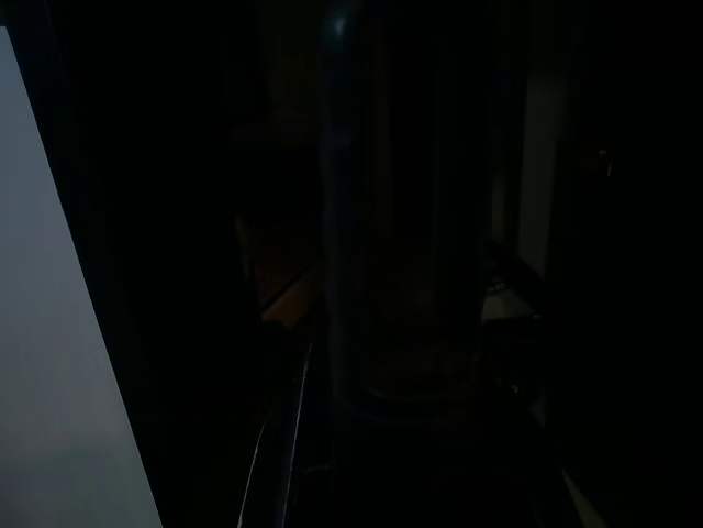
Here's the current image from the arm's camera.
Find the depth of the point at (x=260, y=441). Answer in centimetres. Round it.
That's 7 centimetres.
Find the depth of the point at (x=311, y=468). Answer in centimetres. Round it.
That's 7 centimetres.
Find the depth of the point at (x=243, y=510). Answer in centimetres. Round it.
That's 7 centimetres.
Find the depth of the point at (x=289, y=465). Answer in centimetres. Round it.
That's 6 centimetres.
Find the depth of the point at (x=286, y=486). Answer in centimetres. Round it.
That's 6 centimetres.
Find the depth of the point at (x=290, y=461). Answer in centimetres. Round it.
That's 6 centimetres.
